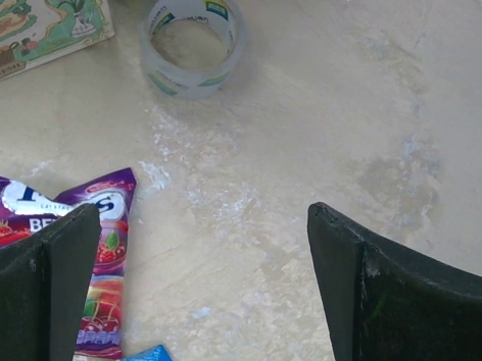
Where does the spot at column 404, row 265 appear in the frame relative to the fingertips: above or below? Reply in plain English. In the frame, the spot at column 404, row 265 is below the fingertips.
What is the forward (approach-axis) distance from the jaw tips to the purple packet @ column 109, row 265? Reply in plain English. Measured along the approach axis, the fingertips are short of the purple packet @ column 109, row 265 by 0.052 meters.
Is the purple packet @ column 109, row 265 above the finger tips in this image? No.
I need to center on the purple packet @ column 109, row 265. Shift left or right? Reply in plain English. Relative to the gripper, the purple packet @ column 109, row 265 is on the left.
